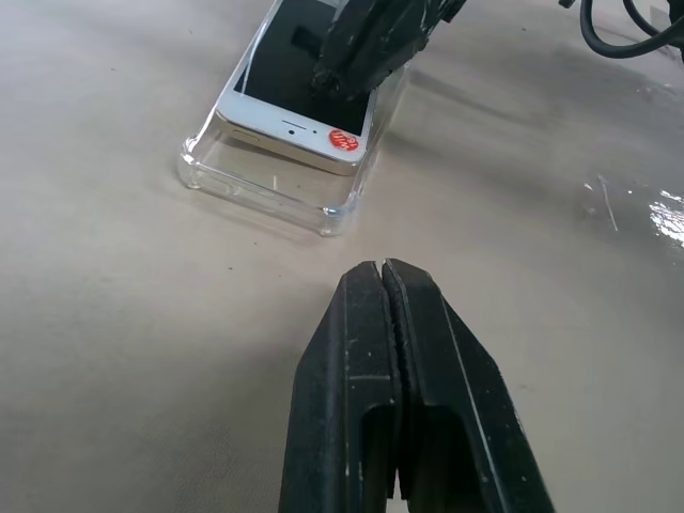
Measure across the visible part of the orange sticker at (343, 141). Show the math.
Actual size ≈ 1.1 cm
Opposite edges: (329, 135), (357, 147)
Apparent size = √((357 - 329)² + (147 - 135)²) = 30 px
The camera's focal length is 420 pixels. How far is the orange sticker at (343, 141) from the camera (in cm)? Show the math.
Depth = focal length × actual size / apparent size = 420 × 1.1 / 30 = 15.4 cm
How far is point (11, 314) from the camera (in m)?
0.097
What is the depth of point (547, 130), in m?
0.202
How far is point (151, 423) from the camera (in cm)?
9.0
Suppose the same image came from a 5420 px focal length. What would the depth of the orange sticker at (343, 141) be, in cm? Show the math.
Depth = focal length × actual size / apparent size = 5420 × 1.1 / 30 = 198.7 cm
